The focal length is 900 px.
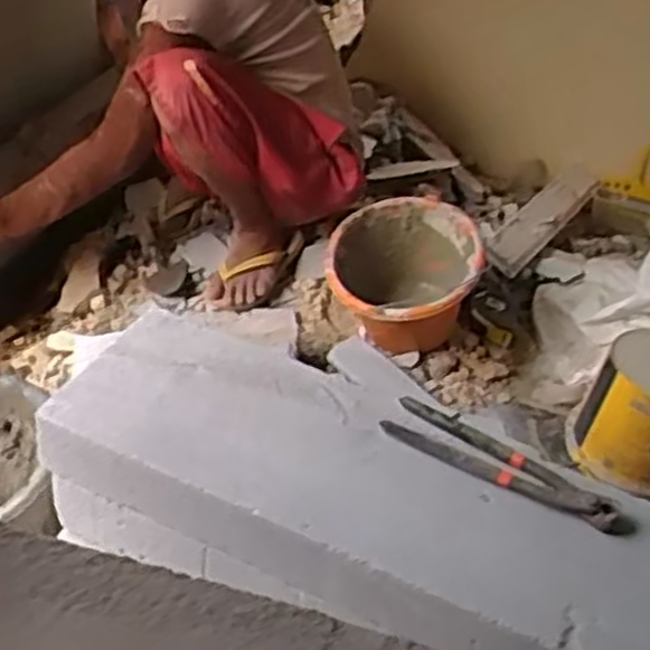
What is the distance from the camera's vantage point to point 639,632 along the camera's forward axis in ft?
2.29

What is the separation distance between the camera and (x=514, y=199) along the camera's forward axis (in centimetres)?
186.9

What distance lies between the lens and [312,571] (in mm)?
737

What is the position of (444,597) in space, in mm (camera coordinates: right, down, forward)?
(96, 219, 716)

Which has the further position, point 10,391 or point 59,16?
point 59,16

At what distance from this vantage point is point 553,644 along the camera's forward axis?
0.68 metres

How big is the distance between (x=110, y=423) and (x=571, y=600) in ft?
1.40

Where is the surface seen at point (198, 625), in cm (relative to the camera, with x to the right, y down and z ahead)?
(-5.8, 13.9, 41.2)

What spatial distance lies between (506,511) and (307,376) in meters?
0.24

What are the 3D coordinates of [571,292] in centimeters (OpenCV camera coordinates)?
(44.3, -5.8, 161.2)

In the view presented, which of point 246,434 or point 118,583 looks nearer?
point 118,583

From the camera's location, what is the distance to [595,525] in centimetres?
78.2

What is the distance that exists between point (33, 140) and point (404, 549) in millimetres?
1280

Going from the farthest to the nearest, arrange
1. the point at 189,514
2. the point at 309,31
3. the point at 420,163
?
1. the point at 420,163
2. the point at 309,31
3. the point at 189,514

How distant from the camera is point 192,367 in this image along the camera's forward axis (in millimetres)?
889

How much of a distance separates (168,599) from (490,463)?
1.503ft

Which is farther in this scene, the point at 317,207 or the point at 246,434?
the point at 317,207

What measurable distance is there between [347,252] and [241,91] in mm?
320

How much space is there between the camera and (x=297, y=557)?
74.4 cm

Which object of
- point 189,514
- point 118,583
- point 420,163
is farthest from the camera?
point 420,163

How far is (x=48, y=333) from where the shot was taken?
1585mm

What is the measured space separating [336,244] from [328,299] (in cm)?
17.4

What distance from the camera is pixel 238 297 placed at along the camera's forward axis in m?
1.55
